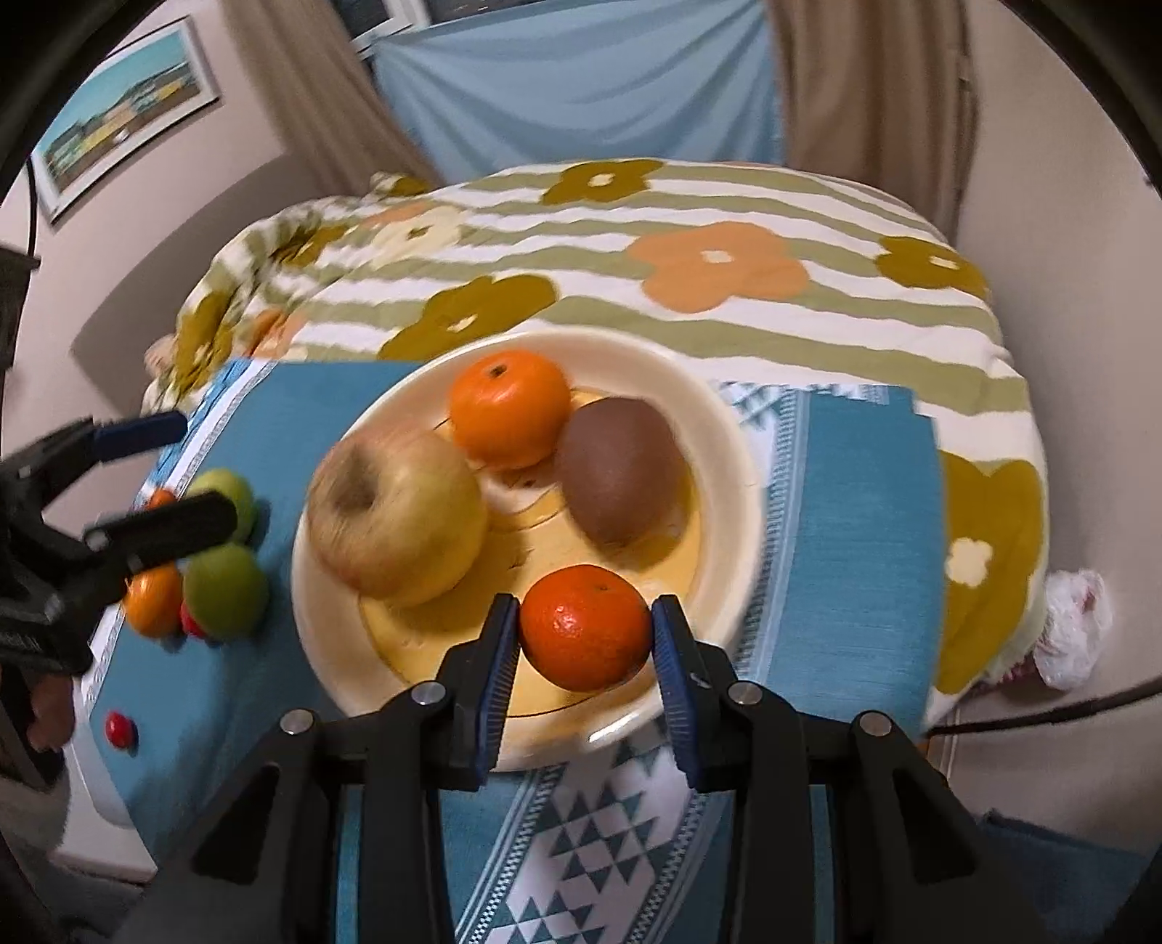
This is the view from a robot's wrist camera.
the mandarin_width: 3.3 cm
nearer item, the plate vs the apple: the apple
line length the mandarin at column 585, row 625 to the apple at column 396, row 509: 7.4 cm
